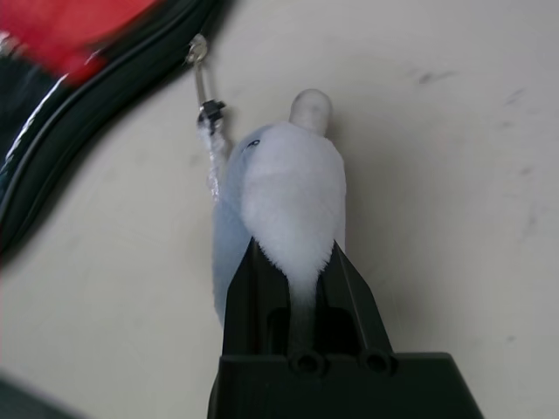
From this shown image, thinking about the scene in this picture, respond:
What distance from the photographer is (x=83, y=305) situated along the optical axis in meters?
0.190

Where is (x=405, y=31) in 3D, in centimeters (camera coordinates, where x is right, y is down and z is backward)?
(7.0, -9.5, -18.1)

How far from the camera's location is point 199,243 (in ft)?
0.631

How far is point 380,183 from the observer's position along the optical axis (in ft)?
0.628

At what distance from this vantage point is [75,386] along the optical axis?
19.1 centimetres

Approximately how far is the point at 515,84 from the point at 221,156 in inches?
6.55

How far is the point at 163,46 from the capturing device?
174 millimetres

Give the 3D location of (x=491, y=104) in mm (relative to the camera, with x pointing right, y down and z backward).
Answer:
(120, -58, -188)

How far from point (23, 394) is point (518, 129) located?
0.313m

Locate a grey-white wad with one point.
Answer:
[288,191]

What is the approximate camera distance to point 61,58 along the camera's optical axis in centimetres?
16.6

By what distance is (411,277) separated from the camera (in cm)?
19.7

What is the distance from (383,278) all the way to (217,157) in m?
0.116

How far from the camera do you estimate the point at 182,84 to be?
186mm

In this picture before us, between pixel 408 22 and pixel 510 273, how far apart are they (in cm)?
15.3
